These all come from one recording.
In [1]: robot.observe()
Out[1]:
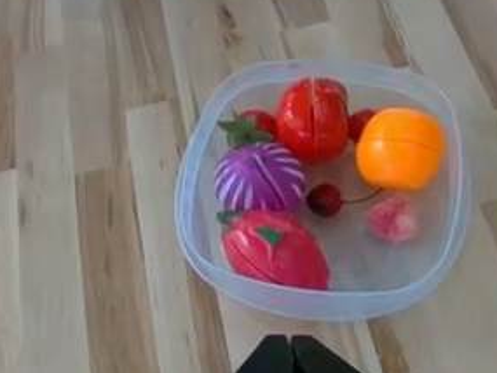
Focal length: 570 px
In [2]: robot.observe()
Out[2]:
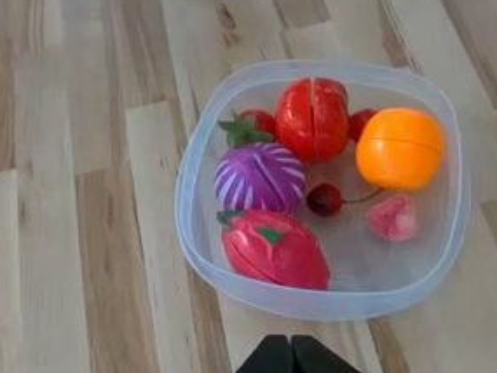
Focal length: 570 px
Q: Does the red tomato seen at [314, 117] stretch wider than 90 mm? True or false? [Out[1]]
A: False
